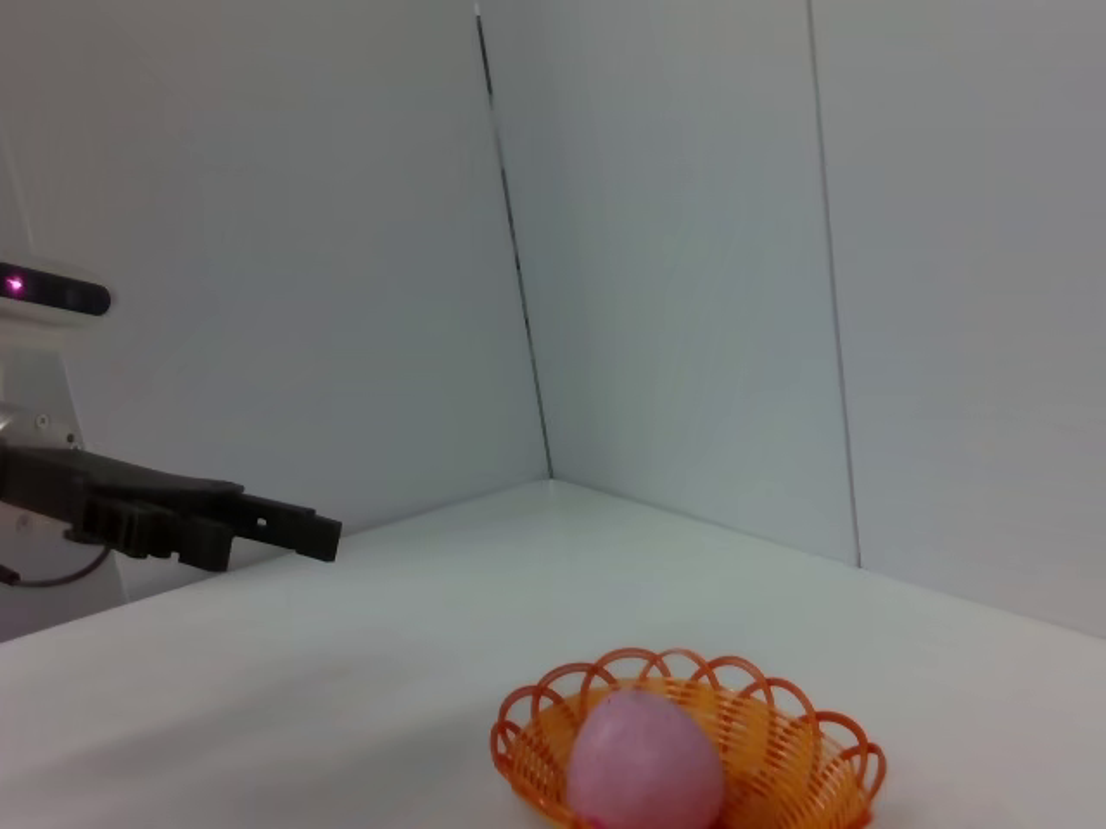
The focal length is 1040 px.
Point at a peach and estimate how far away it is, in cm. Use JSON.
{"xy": [643, 757], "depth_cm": 40.3}
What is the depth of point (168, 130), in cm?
83.6
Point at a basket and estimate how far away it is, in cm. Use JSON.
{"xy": [813, 760], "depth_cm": 42.8}
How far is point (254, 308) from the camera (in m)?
0.880
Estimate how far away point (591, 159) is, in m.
0.838
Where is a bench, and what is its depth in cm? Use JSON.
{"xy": [434, 641], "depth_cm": 67.5}
